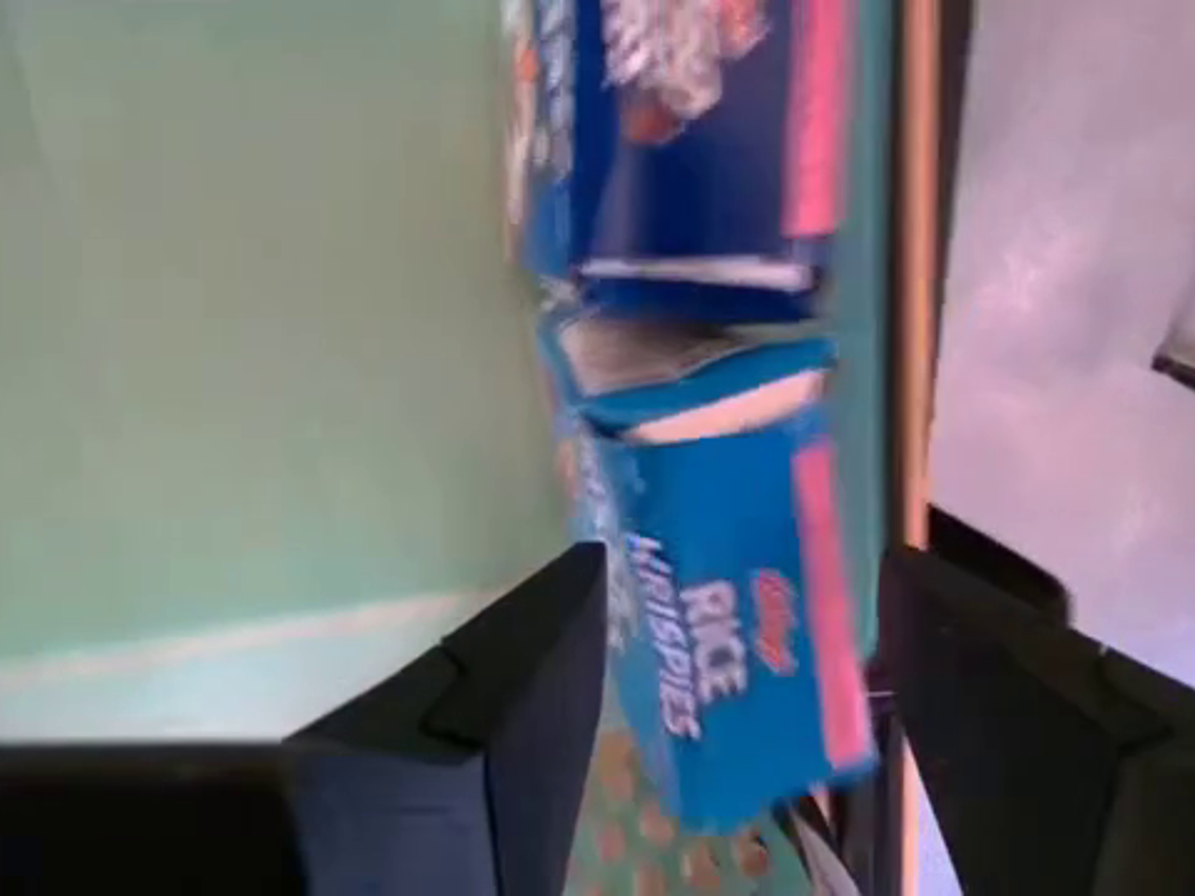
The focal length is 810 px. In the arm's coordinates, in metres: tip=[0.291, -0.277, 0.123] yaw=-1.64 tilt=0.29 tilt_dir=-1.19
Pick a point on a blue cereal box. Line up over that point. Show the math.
Blue cereal box: pixel (705, 598)
Where the gripper would land: (724, 547)
Offset right in the picture: about -0.002 m
Offset up in the picture: about -0.009 m
Picture right, in the arm's axes = (cos(yaw), sin(yaw)) = (cos(-1.64), sin(-1.64)) = (-0.069, -0.998)
Picture up, in the arm's axes = (-sin(yaw), cos(yaw)) = (0.998, -0.069)
Move = offset right * picture right + offset up * picture up = -0.002 * (-0.069, -0.998) + (-0.009) * (0.998, -0.069) = (-0.009, 0.003) m
Target = tip + move = (0.291, -0.277) + (-0.009, 0.003) = (0.282, -0.274) m
Distance to move = sqrt((-0.009)^2 + 0.003^2) = 0.009 m
Already lined up (within 0.02 m)? 0.009 < 0.02, so yes
